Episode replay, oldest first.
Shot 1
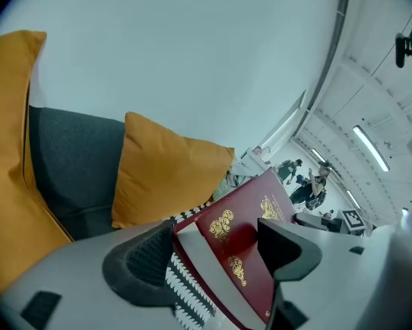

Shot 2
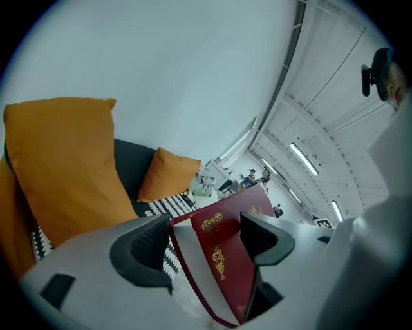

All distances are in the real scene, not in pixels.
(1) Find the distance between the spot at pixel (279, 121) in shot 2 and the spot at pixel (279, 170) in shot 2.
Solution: 2848 mm
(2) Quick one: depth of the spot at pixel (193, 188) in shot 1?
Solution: I'd estimate 455 mm.
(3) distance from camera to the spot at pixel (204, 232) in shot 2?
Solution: 68 mm, roughly.
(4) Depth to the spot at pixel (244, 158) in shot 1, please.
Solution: The spot at pixel (244, 158) in shot 1 sits about 1390 mm away.
